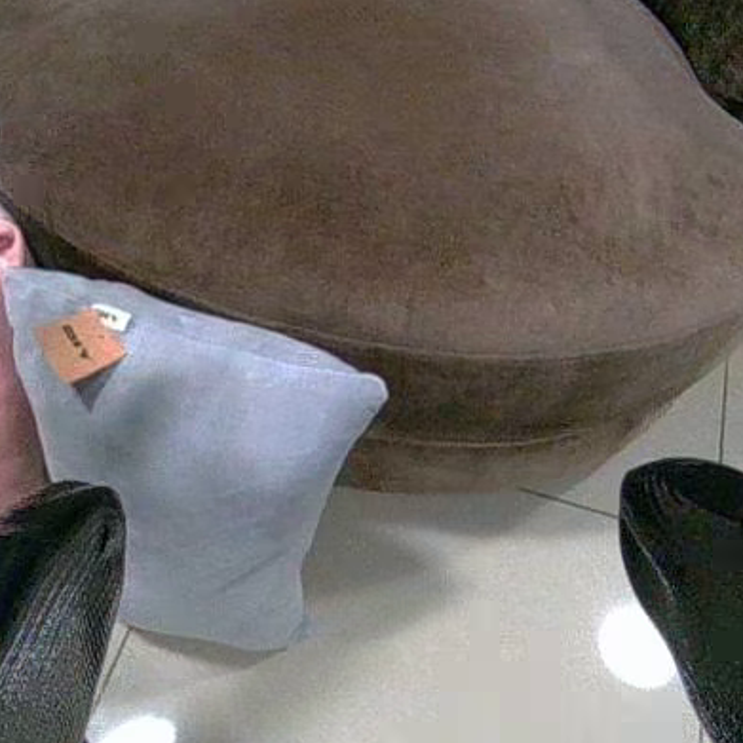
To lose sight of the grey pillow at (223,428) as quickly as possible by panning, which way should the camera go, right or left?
right

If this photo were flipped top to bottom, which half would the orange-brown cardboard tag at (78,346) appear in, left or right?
left

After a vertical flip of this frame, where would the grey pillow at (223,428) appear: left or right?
left

